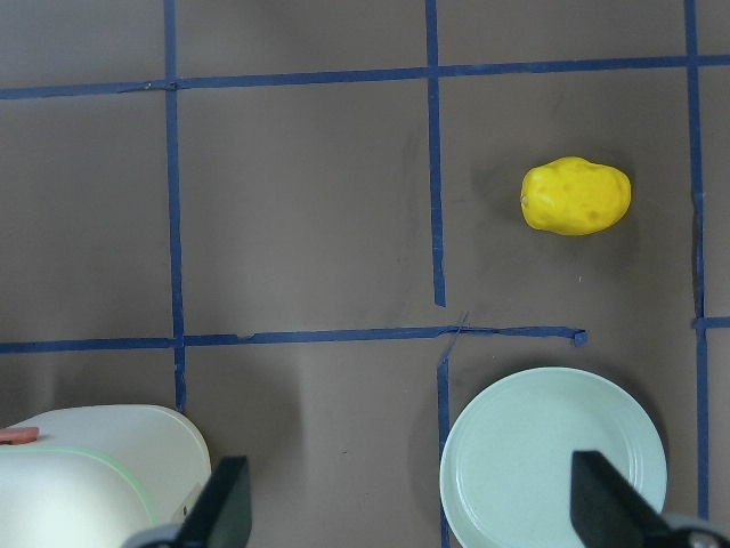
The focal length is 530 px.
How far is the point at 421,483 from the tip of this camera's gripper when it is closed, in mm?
363

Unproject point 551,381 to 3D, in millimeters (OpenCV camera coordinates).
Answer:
(162, 101, 476)

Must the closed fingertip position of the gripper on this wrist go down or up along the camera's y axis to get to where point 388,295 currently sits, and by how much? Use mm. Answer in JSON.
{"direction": "up", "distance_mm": 37}

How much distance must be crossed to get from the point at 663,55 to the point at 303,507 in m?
0.534

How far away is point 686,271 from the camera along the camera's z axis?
0.482m

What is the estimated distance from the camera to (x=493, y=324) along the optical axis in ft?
1.602

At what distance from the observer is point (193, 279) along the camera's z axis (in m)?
0.493

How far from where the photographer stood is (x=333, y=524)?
496mm

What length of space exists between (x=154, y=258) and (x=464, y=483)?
355 mm

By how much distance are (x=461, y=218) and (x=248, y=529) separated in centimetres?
38.1

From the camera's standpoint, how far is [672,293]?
1.586ft

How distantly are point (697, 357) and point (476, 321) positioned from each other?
206mm

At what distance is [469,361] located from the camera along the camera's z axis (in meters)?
0.490

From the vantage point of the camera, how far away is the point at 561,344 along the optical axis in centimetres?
48.7

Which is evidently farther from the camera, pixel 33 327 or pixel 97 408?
pixel 33 327

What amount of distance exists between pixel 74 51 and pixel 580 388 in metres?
0.560

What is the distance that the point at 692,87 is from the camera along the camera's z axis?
1.571 ft

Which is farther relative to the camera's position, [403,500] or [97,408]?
[403,500]

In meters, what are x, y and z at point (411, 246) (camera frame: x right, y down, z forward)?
(0.036, -0.023, 0.488)

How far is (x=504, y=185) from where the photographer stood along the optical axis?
48.5 centimetres

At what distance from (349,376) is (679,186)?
0.349m

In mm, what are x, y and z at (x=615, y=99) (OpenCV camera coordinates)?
(222, -156, 481)

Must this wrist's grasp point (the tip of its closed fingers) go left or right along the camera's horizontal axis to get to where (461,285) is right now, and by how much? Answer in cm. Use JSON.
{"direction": "right", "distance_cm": 7.2}

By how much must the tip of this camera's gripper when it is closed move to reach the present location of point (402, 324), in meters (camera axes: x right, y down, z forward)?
(0.017, -0.010, 0.331)
